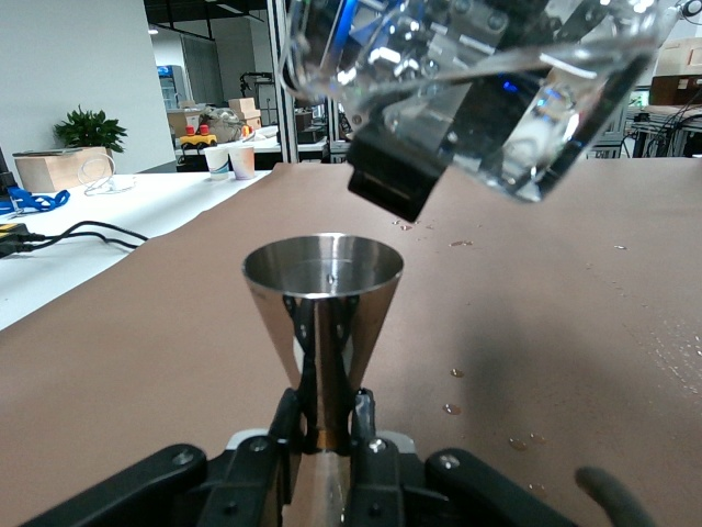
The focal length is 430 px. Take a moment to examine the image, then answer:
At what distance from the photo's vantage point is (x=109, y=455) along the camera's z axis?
0.865ft

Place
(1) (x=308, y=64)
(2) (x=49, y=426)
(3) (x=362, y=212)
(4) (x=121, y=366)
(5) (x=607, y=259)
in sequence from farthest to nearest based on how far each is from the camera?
(3) (x=362, y=212) → (5) (x=607, y=259) → (4) (x=121, y=366) → (2) (x=49, y=426) → (1) (x=308, y=64)

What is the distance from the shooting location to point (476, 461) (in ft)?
0.367

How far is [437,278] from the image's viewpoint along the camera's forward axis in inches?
19.19

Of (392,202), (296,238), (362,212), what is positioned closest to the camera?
(296,238)

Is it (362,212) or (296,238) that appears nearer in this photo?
(296,238)

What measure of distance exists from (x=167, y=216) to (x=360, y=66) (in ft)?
2.516

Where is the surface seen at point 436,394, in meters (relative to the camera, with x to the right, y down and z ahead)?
(0.058, 0.090, 0.303)

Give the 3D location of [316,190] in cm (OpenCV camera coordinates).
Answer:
(-8.5, -17.3, 95.3)

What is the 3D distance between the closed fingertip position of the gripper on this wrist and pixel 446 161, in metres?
0.118

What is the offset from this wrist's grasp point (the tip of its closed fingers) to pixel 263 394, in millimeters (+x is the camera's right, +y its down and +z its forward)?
(-56, 31, 148)

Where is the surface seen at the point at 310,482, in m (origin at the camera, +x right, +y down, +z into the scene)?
(-0.016, 0.080, 0.158)

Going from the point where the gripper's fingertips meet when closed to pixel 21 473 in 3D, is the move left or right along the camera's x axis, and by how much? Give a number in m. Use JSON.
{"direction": "left", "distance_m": 0.190}

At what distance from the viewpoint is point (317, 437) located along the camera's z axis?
0.135m

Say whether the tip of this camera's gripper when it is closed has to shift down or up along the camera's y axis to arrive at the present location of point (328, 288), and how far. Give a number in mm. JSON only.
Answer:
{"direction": "up", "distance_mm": 56}

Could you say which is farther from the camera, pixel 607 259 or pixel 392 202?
pixel 607 259

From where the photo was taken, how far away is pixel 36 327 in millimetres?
422

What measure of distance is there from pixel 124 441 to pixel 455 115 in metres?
0.278

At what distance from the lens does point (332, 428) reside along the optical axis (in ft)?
0.436

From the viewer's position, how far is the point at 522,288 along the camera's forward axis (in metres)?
0.456

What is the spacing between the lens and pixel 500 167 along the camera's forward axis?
17.3 centimetres

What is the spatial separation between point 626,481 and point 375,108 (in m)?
0.237

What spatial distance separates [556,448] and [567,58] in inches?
8.45

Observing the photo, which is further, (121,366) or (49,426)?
(121,366)

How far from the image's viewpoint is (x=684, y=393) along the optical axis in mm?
292

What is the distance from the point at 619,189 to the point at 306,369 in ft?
3.022

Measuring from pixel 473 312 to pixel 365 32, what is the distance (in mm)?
303
